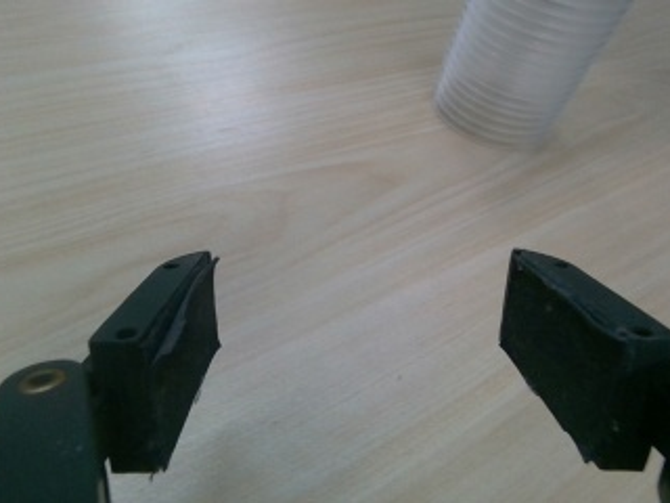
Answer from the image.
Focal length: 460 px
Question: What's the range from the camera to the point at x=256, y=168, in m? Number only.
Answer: 0.208

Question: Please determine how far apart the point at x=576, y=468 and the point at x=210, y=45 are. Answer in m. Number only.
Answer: 0.272

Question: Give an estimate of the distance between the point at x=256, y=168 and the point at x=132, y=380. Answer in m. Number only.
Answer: 0.156

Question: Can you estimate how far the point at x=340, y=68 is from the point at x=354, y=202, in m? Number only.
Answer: 0.111

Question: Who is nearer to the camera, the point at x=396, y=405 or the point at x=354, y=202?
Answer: point at x=396, y=405

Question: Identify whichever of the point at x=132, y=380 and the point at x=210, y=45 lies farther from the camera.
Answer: point at x=210, y=45

